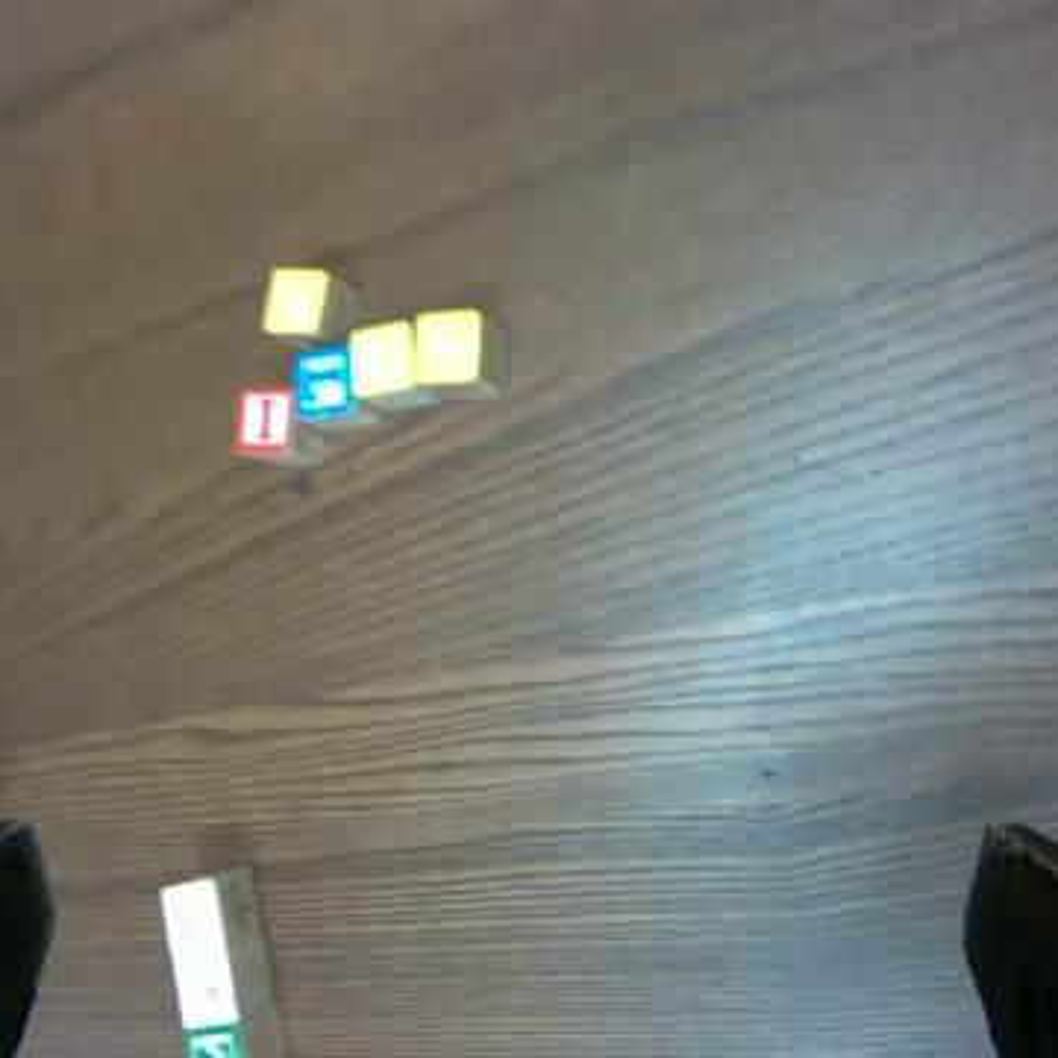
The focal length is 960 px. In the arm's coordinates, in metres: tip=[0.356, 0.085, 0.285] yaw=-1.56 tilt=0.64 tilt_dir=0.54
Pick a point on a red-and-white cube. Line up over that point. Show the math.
Red-and-white cube: pixel (271, 439)
Spot straight below the gripper: (774, 696)
Offset right in the image ≈ -0.216 m
Offset up in the image ≈ 0.111 m
Image right, in the arm's axes = (cos(yaw), sin(yaw)) = (cos(-1.56), sin(-1.56)) = (0.011, -1.000)
Image up, in the arm's axes = (-sin(yaw), cos(yaw)) = (1.000, 0.011)
Move = offset right × image right + offset up × image up = -0.216 × (0.011, -1.000) + 0.111 × (1.000, 0.011) = (0.109, 0.217) m
Goal = tip + move = (0.356, 0.085) + (0.109, 0.217) = (0.465, 0.302) m
Length of the move = √(0.109² + 0.217²) = 0.243 m
Lined up already (within 0.02 m)? 0.243 ≥ 0.02, so no
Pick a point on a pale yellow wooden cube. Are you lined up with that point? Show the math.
Pale yellow wooden cube: pixel (456, 336)
Spot straight below the gripper: (774, 696)
Offset right in the image ≈ -0.123 m
Offset up in the image ≈ 0.148 m
Image right, in the arm's axes = (cos(yaw), sin(yaw)) = (cos(-1.56), sin(-1.56)) = (0.011, -1.000)
Image up, in the arm's axes = (-sin(yaw), cos(yaw)) = (1.000, 0.011)
Move = offset right × image right + offset up × image up = -0.123 × (0.011, -1.000) + 0.148 × (1.000, 0.011) = (0.147, 0.125) m
Goal = tip + move = (0.356, 0.085) + (0.147, 0.125) = (0.503, 0.210) m
Length of the move = √(0.147² + 0.125²) = 0.193 m
Lined up (within 0.02 m)? 0.193 ≥ 0.02, so no
